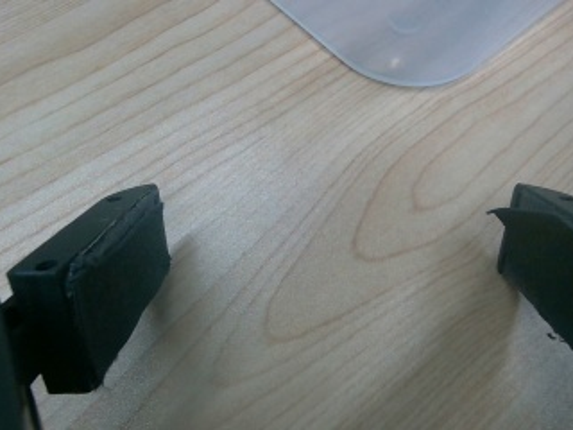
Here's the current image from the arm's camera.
### Find the distance between the box @ (x=416, y=36) and the camera.
0.128 meters, roughly.

### Please determine how far apart the spot at pixel (x=122, y=223) and the box @ (x=416, y=36) are.
About 0.110 meters.

### The spot at pixel (x=342, y=95) is how far from the spot at pixel (x=221, y=201)?
Just about 0.050 meters.

### Which is closer to where the photo was taken from, the spot at pixel (x=342, y=95) or the spot at pixel (x=332, y=396)?
Closer: the spot at pixel (x=332, y=396)

### Is it the case that the spot at pixel (x=283, y=205) is closer to the camera than the spot at pixel (x=122, y=223)? (yes/no)
No.

